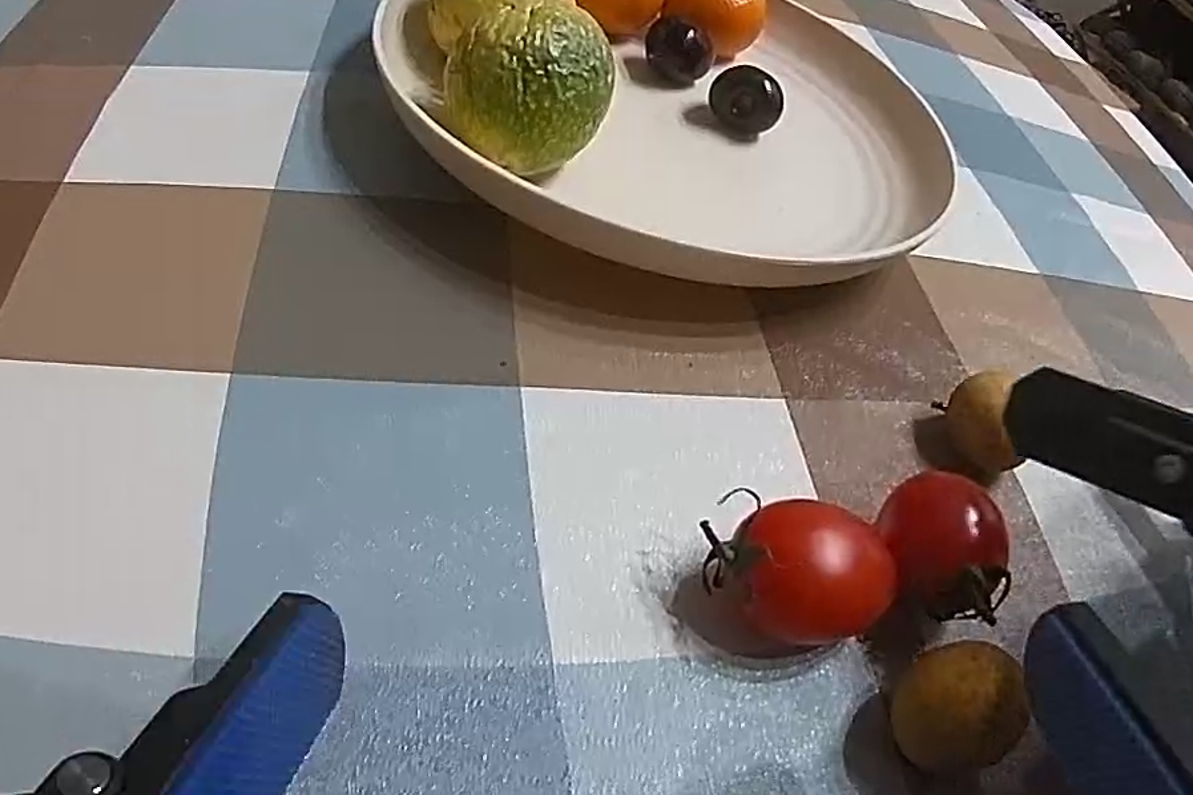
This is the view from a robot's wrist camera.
Suppose the fingers open to 0.1 m. Is the tomatoes @ 818,570 narrow enough to slip between them? Yes or no?
yes
To be placed on the tomatoes @ 818,570, does the plate @ 838,225 have to go down or up in the frame?
down
With the tomatoes @ 818,570 as the destination, does the plate @ 838,225 travel closer to the camera or farther from the camera?
closer
